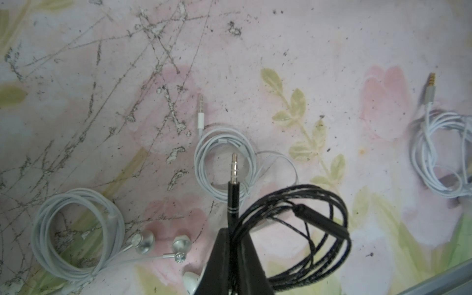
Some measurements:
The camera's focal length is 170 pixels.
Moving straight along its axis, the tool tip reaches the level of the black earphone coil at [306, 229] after 3.7 centimetres.
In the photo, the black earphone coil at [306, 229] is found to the right of the gripper.
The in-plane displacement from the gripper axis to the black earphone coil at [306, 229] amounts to 6.5 centimetres to the right and 4.3 centimetres down.
